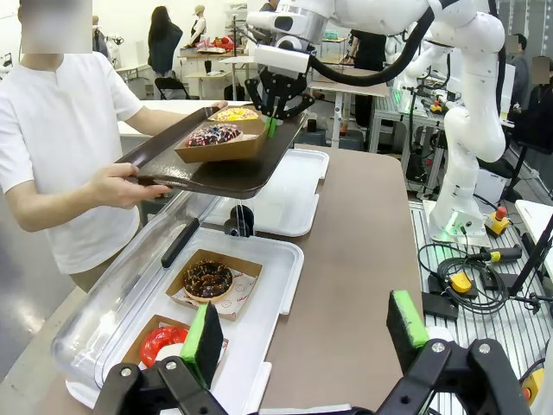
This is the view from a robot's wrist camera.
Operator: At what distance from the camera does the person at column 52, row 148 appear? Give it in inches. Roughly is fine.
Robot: approx. 20 in
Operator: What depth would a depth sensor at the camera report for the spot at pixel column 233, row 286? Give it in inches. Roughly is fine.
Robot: approx. 22 in
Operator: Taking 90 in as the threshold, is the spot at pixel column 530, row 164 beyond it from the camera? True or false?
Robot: true
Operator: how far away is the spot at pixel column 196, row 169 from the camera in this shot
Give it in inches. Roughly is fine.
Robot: approx. 20 in
